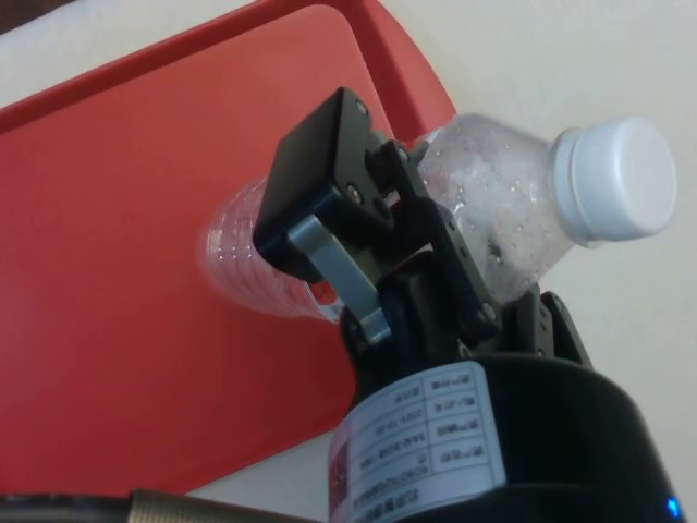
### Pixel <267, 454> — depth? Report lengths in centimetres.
42.6 centimetres

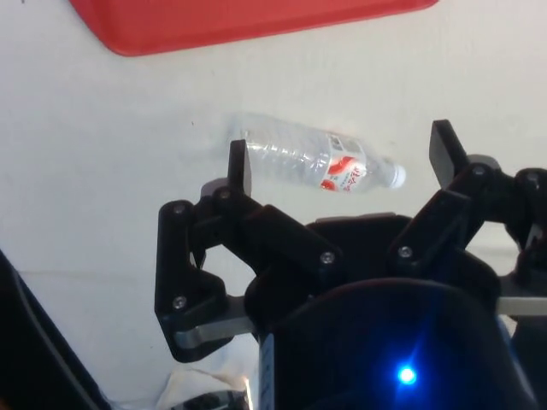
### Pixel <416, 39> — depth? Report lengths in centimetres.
58.4 centimetres

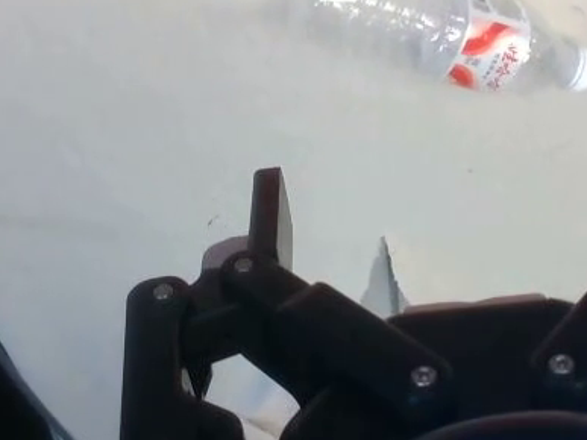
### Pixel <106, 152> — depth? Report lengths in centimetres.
74.4 centimetres

